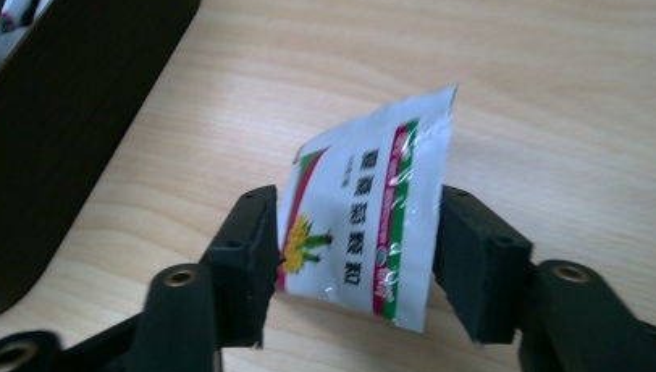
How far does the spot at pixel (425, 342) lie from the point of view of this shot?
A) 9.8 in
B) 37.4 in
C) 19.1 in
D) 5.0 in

D

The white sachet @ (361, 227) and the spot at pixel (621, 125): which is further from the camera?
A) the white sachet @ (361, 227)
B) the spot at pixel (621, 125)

B

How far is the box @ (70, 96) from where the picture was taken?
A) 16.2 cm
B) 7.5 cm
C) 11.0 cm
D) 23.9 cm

A

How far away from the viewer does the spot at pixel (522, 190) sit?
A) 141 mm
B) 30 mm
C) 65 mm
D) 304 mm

A

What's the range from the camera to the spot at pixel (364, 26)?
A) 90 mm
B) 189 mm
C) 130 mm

B

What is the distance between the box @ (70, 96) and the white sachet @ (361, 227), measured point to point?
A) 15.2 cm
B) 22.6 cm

A

